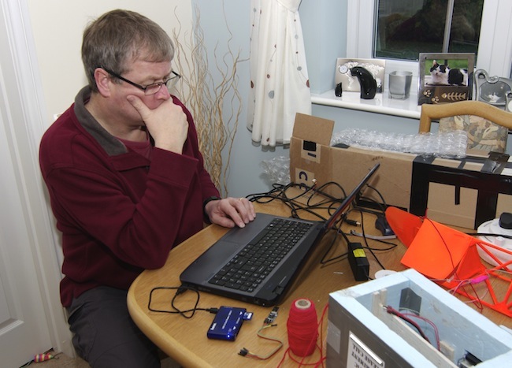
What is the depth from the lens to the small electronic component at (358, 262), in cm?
111.7
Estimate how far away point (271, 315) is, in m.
0.976
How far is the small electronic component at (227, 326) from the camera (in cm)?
94.9
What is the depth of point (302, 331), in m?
0.865
